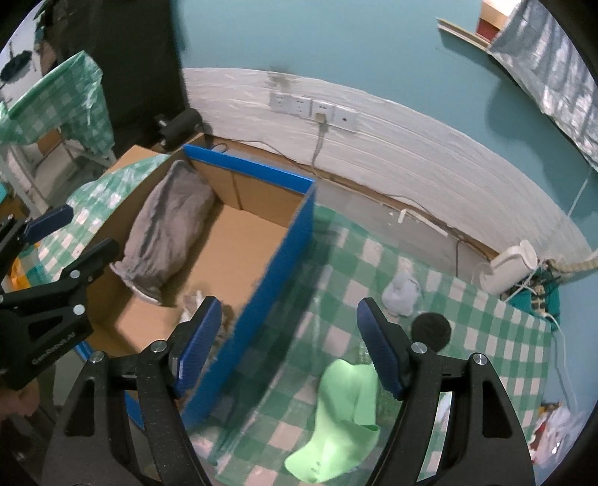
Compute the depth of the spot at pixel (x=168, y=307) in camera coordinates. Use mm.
About 283 millimeters from the camera.
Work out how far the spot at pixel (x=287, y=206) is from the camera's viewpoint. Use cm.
Looks like 30.5 centimeters.
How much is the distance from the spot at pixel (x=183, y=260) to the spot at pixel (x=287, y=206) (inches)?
They're about 6.5 inches apart.
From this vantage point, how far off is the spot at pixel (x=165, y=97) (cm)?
Roughly 78.5 centimeters from the viewpoint.
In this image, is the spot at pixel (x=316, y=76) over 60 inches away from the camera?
nope
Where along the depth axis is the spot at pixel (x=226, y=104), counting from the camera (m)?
Estimated at 0.855 meters.
